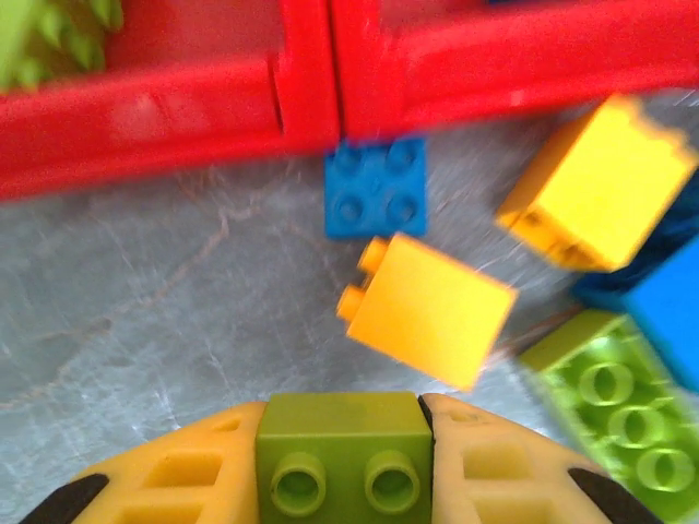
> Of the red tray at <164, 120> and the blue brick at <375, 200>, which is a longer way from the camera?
blue brick
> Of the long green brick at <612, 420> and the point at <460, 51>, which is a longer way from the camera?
long green brick at <612, 420>
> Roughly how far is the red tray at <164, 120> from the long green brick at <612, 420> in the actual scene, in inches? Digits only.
6.2
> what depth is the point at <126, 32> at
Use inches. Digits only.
5.8
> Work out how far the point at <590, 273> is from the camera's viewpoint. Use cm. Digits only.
15.0
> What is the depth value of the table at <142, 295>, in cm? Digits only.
14.9
